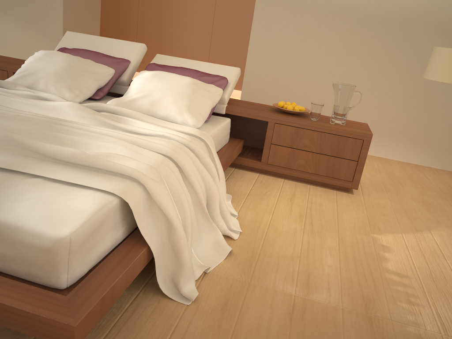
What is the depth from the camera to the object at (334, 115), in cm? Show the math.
Edge pixels: (338, 105), (334, 123)
Physical span across the view: about 16.0 cm
Span in the image = sqrt((338 - 334)^2 + (123 - 105)^2) = 18 px
Focal length: about 390 px
Depth = focal length * physical span / span in the image = 390 * 16.0 / 18 = 346.7 cm
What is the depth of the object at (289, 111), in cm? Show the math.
Edge pixels: (273, 106), (309, 112)
Physical span across the view: about 33.4 cm
Span in the image = sqrt((309 - 273)^2 + (112 - 106)^2) = 36 px
Depth = focal length * physical span / span in the image = 390 * 33.4 / 36 = 361.8 cm
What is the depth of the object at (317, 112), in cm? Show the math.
Edge pixels: (317, 103), (314, 120)
Physical span across the view: about 15.0 cm
Span in the image = sqrt((317 - 314)^2 + (120 - 103)^2) = 17 px
Depth = focal length * physical span / span in the image = 390 * 15.0 / 17 = 344.1 cm
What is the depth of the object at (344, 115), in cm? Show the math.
Edge pixels: (347, 106), (341, 124)
Physical span across the view: about 16.7 cm
Span in the image = sqrt((347 - 341)^2 + (124 - 106)^2) = 19 px
Depth = focal length * physical span / span in the image = 390 * 16.7 / 19 = 342.8 cm
